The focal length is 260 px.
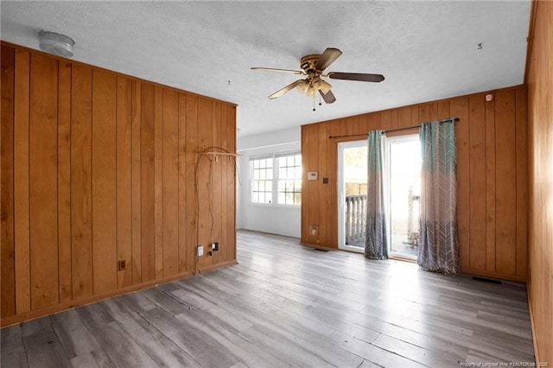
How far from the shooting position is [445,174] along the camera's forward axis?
12.6ft

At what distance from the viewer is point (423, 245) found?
156 inches

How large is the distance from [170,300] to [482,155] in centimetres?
443

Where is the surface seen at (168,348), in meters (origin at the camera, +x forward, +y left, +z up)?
(2.03, 0.83, -1.27)

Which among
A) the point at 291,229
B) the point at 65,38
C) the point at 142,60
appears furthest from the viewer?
the point at 291,229

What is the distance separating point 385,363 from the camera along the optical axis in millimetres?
1850

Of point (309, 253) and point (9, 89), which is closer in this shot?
point (9, 89)

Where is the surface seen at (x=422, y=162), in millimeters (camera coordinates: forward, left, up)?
(4055, -2244, 326)

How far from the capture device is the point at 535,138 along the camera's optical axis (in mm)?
2221

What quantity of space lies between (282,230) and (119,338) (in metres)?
4.64

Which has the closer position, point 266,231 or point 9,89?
point 9,89

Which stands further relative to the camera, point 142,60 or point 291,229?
point 291,229

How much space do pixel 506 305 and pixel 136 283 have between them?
408cm

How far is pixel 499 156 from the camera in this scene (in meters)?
3.53

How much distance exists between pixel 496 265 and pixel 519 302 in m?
0.87

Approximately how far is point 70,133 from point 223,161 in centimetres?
190

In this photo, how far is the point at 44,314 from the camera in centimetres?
252

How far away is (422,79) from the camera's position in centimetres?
321

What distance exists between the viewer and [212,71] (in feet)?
9.74

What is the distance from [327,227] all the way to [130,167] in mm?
3654

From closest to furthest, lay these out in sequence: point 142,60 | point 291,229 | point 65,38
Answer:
point 65,38 → point 142,60 → point 291,229

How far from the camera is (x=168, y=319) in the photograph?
2.47 meters

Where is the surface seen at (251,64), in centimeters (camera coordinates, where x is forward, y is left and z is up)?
(280, 26, 128)
